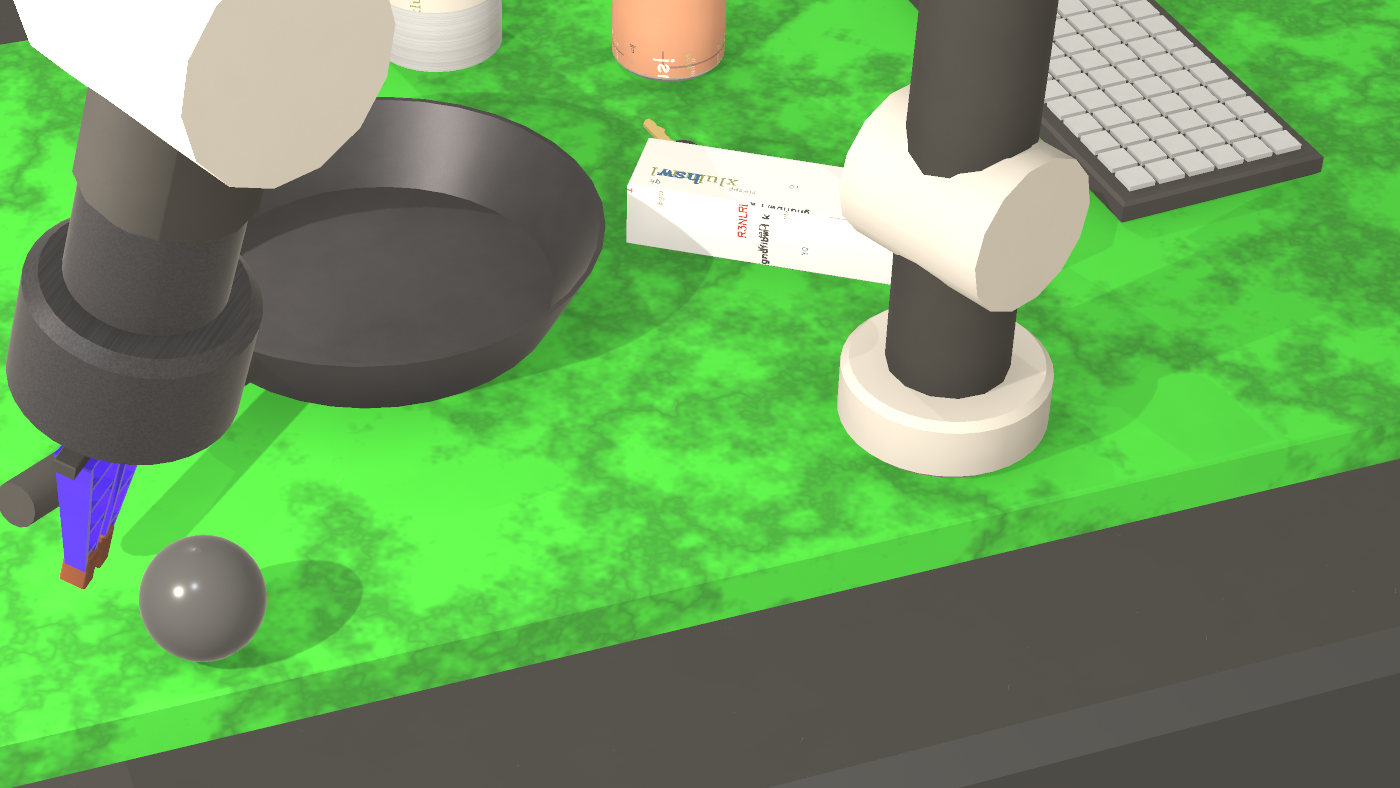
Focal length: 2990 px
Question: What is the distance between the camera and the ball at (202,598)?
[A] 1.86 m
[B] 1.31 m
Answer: [B] 1.31 m

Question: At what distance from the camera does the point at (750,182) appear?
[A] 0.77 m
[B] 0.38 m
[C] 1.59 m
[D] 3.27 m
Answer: [C] 1.59 m

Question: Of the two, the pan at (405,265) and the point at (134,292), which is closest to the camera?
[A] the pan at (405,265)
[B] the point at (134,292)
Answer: [B] the point at (134,292)

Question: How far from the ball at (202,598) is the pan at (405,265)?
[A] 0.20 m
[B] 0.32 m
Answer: [B] 0.32 m

